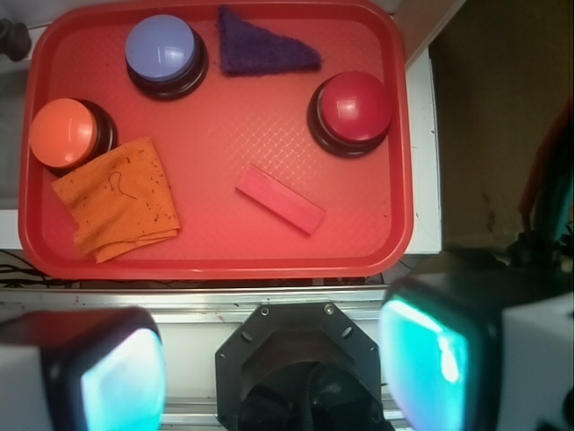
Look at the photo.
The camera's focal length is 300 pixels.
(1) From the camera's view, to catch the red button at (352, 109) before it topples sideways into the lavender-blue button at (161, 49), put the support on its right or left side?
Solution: left
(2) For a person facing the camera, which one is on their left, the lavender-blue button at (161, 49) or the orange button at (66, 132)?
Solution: the lavender-blue button
